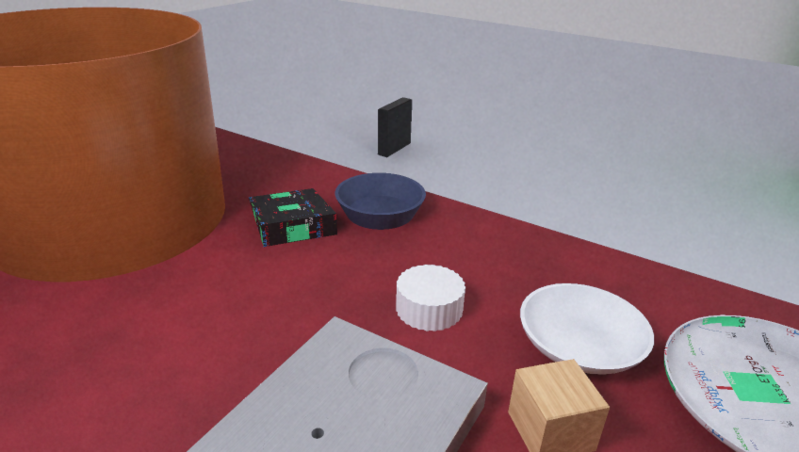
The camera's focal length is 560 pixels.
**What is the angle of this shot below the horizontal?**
31°

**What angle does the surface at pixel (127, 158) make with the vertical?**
1°

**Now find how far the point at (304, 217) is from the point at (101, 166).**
183 mm

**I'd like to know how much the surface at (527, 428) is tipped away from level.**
90°

